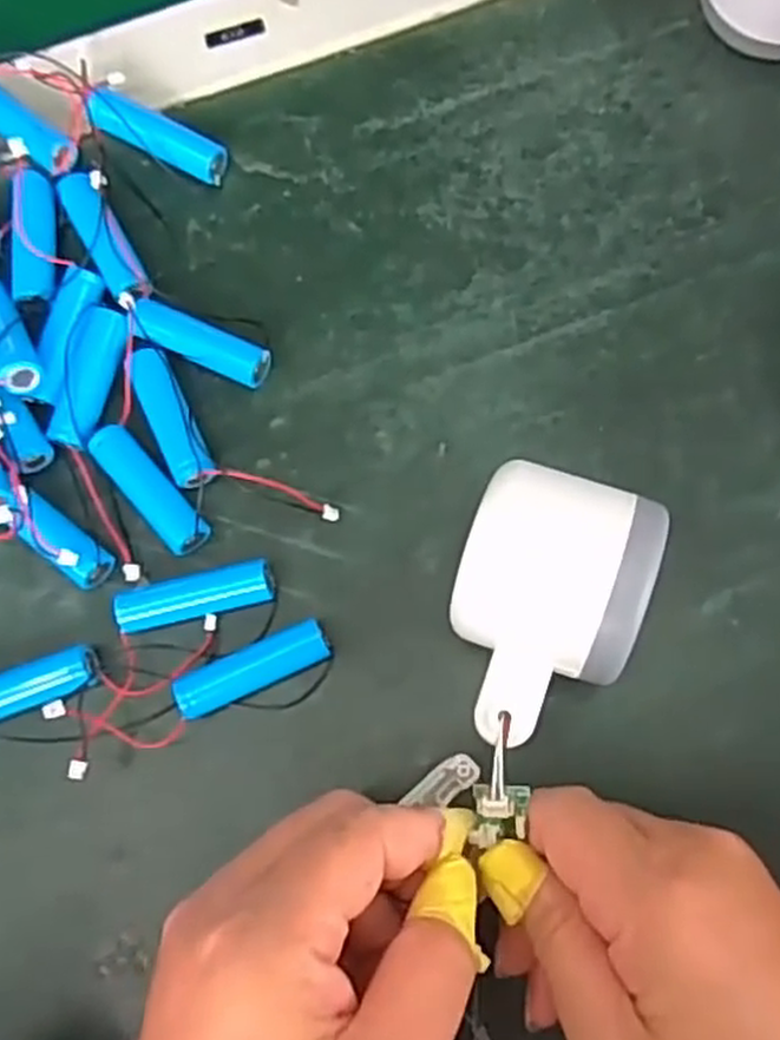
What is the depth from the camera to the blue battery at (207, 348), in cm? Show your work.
Opposite edges: (128, 310), (267, 373)
Real size parallel to the image plane ≈ 5.4 cm
Size in pixels = √((267 - 128)² + (373 - 310)²) = 153 px
Focal length ≈ 890 px
Distance from the camera = focal length · real size / size in pixels = 890 · 5.4 / 153 = 31.4 cm
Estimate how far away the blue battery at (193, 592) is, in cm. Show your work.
Opposite edges: (114, 615), (273, 580)
Real size parallel to the image plane ≈ 5.5 cm
Size in pixels = √((273 - 114)² + (615 - 580)²) = 163 px
Distance from the camera = focal length · real size / size in pixels = 890 · 5.5 / 163 = 30.0 cm
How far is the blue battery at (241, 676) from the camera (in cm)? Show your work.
Opposite edges: (175, 704), (325, 636)
Real size parallel to the image plane ≈ 5.4 cm
Size in pixels = √((325 - 175)² + (704 - 636)²) = 165 px
Distance from the camera = focal length · real size / size in pixels = 890 · 5.4 / 165 = 29.1 cm
